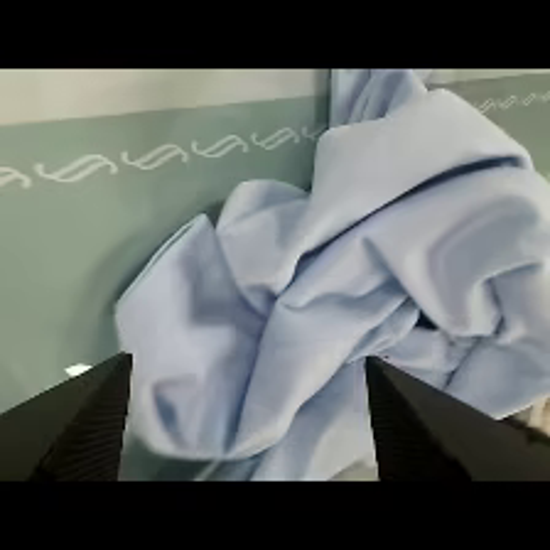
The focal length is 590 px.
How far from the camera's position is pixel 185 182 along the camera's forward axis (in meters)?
0.26

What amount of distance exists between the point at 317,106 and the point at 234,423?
0.555 feet

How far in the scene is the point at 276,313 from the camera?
0.995 feet

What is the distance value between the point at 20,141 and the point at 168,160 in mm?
62

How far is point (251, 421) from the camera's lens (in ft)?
1.01

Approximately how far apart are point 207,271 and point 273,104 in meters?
0.08

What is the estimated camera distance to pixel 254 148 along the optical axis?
0.906 feet

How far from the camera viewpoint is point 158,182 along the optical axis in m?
0.24

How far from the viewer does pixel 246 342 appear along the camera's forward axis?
308mm

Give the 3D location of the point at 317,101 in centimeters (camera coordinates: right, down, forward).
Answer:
(3.1, -9.2, 29.7)

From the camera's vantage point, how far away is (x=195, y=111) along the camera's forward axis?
24.8 centimetres

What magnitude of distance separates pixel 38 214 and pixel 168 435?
12.7 centimetres

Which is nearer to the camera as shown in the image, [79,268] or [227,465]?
[79,268]

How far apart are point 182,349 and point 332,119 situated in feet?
0.47

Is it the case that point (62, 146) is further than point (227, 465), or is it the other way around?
point (227, 465)

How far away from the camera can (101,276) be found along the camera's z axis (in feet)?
0.78

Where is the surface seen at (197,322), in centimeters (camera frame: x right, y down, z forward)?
(-2.8, 1.8, 28.1)

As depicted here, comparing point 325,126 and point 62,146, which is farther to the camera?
point 325,126

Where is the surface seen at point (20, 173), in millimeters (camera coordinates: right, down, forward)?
(-82, -39, 205)

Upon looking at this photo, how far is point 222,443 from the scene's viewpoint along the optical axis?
12.06 inches

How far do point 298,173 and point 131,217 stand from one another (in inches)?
3.92
